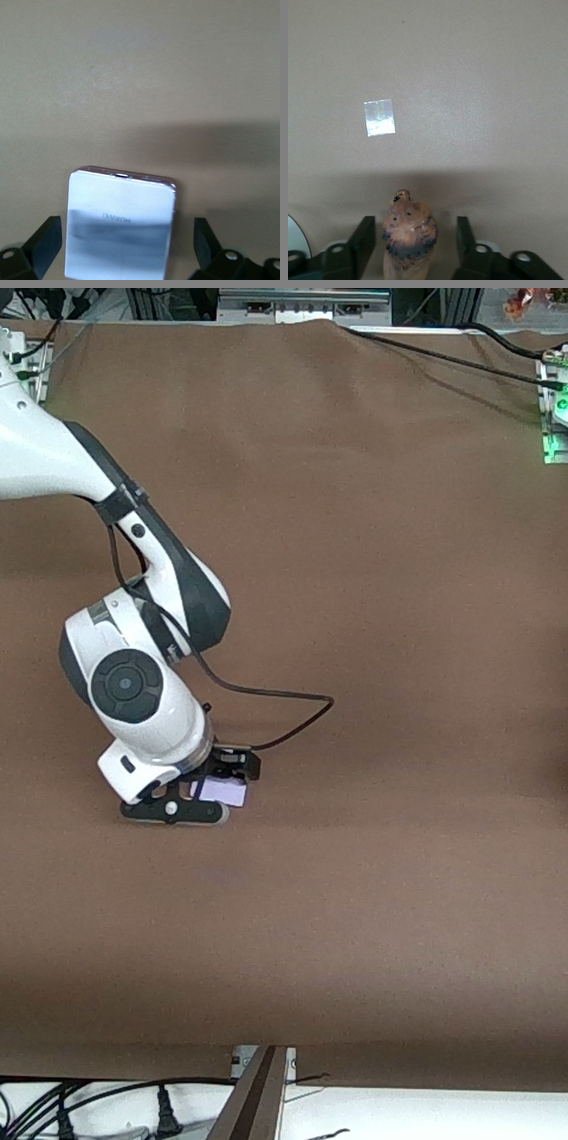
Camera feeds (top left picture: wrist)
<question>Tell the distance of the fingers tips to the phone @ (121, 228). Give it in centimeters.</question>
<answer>Close to 1.3 cm.</answer>
